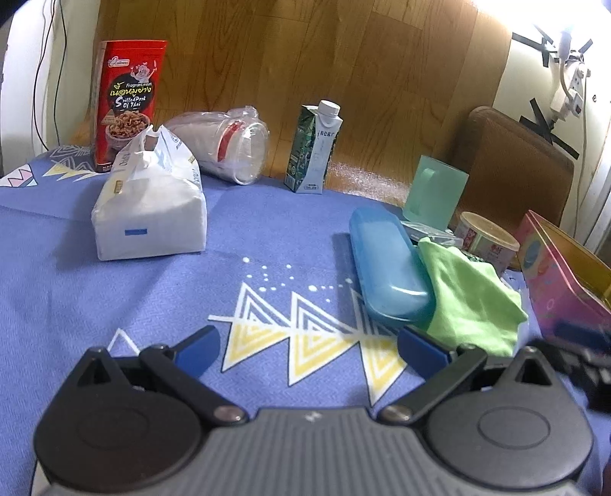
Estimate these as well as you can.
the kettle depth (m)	kettle not found
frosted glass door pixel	no frosted glass door in this image
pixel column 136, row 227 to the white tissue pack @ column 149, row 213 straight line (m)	0.014
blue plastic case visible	yes
